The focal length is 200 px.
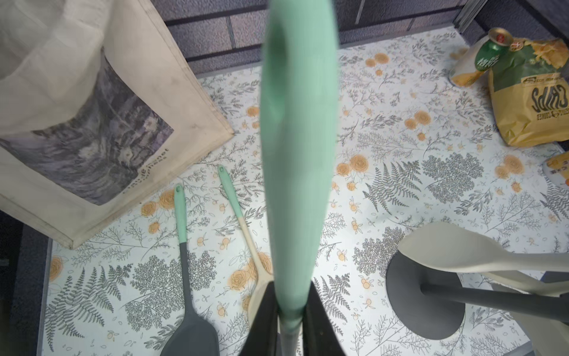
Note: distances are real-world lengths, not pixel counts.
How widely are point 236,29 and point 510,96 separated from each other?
671 millimetres

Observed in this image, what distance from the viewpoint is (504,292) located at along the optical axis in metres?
0.230

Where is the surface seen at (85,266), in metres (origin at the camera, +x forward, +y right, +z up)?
(0.354, -0.359, -0.149)

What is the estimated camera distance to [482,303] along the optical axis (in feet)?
0.823

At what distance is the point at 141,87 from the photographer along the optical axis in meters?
0.295

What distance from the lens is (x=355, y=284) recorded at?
36.1 cm

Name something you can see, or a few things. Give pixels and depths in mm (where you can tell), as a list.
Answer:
- mint-handled spatula (295,155)
- cream spoon (461,252): 252 mm

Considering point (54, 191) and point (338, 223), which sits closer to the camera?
point (54, 191)

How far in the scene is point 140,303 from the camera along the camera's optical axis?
338 millimetres

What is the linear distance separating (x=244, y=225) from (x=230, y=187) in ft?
0.254

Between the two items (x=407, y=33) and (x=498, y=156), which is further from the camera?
(x=407, y=33)

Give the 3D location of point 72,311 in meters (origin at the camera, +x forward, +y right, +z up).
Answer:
(0.330, -0.357, -0.209)

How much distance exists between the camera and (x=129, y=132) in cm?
30.3

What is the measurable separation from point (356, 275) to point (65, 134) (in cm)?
44.1

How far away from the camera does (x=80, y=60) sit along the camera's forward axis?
18.5 cm

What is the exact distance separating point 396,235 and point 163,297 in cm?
43.9

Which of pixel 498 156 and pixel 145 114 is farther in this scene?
pixel 498 156

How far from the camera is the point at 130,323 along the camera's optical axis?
12.90 inches
